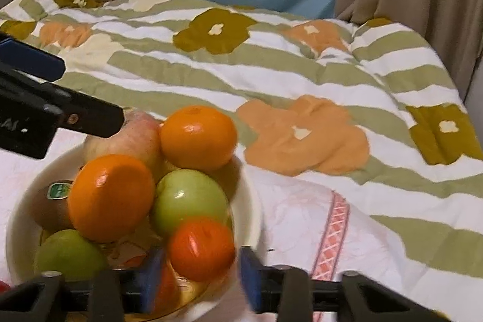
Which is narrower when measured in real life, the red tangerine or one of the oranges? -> The red tangerine.
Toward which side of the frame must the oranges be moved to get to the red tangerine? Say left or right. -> Right.
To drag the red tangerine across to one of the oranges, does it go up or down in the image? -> Up.
